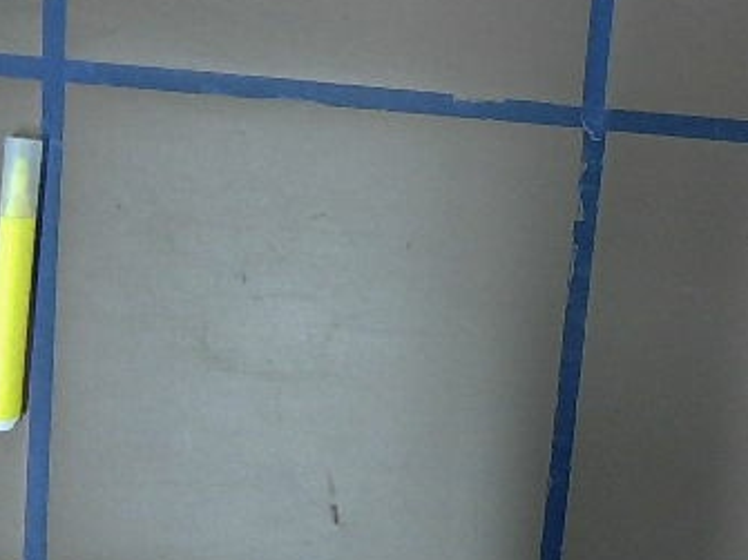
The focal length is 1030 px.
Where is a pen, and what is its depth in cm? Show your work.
Pixel: (3, 391)
Endpoints: (1, 430), (22, 138)
Size in pixels = √((22 - 1)² + (430 - 138)²) = 293 px
Real size ≈ 13.4 cm
Depth = focal length × real size / size in pixels = 1030 × 13.4 / 293 = 47.1 cm
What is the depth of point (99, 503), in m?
0.49
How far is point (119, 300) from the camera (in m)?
0.47
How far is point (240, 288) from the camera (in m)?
0.47
